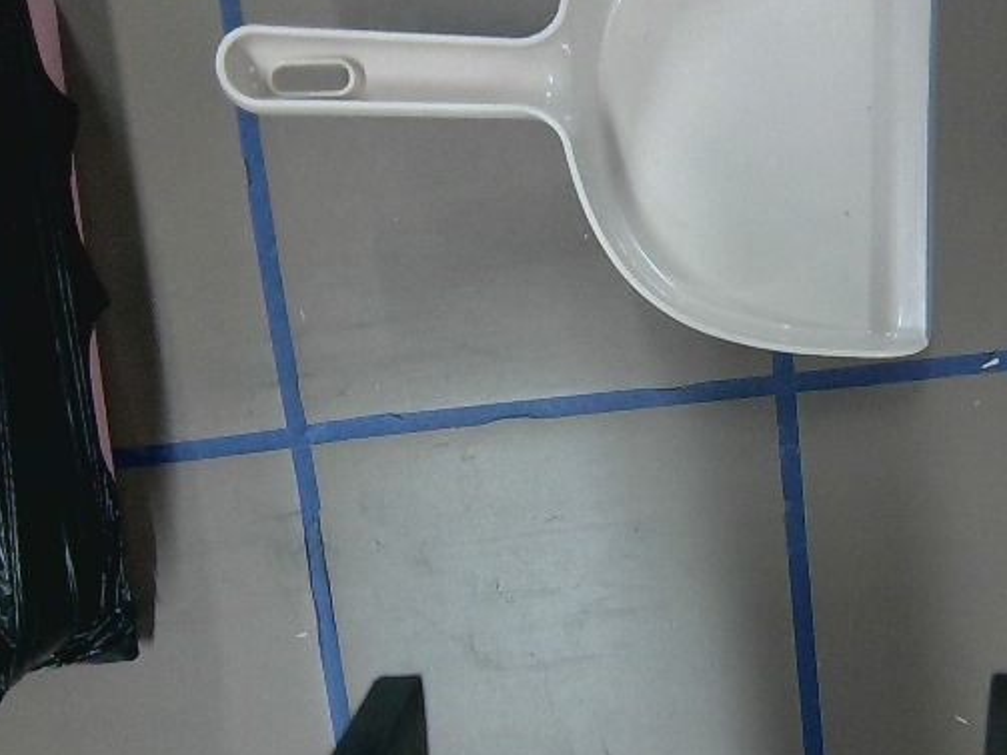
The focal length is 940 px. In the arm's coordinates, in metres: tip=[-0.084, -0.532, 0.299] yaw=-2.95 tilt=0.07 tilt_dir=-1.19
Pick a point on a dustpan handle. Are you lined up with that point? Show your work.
Dustpan handle: at (275, 69)
Where the gripper would land: (687, 453)
Gap right in the image ≈ -0.155 m
Gap up in the image ≈ 0.160 m
Image right, in the arm's axes = (cos(yaw), sin(yaw)) = (cos(-2.95), sin(-2.95)) = (-0.982, -0.190)
Image up, in the arm's axes = (-sin(yaw), cos(yaw)) = (0.190, -0.982)
Move = gap right × image right + gap up × image up = -0.155 × (-0.982, -0.190) + 0.160 × (0.190, -0.982) = (0.183, -0.128) m
New position = tip + move = (-0.084, -0.532) + (0.183, -0.128) = (0.099, -0.660) m
Length of the move = √(0.183² + (-0.128)²) = 0.223 m
Lined up (within 0.02 m)? 0.223 ≥ 0.02, so no
